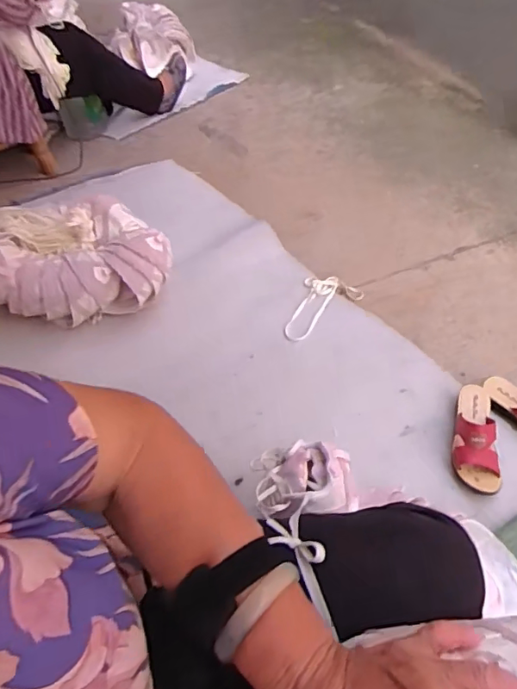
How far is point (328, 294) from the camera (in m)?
1.248
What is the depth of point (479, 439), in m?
0.931
